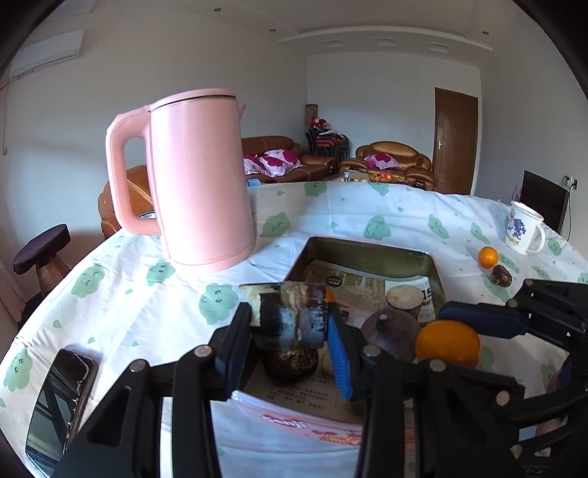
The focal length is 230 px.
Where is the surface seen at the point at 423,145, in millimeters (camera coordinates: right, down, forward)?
(2484, -1942, 3228)

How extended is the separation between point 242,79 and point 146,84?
1.500 meters

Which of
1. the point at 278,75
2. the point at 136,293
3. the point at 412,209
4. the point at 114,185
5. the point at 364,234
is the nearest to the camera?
the point at 114,185

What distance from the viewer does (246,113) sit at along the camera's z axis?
280.9cm

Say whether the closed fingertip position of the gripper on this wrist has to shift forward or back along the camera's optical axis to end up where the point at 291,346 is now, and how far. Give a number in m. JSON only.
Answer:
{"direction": "back", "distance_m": 0.027}

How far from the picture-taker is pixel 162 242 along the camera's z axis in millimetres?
279

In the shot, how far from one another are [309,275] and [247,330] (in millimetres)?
171

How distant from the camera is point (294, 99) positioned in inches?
141.45

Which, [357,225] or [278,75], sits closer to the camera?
[357,225]

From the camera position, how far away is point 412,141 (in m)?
3.298

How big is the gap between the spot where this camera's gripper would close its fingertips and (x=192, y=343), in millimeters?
113

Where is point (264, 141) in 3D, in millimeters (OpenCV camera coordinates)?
(-332, -1595, 2959)

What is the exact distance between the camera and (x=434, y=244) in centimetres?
32.2

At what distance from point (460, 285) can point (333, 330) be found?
252 mm

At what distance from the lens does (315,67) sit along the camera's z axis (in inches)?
136.59

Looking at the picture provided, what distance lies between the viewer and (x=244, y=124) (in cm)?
283.8

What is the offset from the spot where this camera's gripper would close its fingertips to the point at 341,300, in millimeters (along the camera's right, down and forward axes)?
(57, 17, 98)

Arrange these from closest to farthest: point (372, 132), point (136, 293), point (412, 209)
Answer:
point (136, 293) < point (412, 209) < point (372, 132)

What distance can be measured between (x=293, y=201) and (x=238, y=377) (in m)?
0.352

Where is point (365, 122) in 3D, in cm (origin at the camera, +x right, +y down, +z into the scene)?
(148.8, -246.3, 358.8)

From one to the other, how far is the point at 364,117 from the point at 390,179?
8.261 feet

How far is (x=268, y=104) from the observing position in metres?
3.105

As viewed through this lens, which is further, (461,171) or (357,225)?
(461,171)

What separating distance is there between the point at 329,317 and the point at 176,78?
9.465 ft

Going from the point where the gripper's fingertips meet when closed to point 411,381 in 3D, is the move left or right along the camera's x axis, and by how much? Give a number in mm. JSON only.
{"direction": "right", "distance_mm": 44}

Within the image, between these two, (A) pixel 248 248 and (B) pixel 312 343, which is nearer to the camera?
(B) pixel 312 343

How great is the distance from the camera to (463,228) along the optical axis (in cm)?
37.4
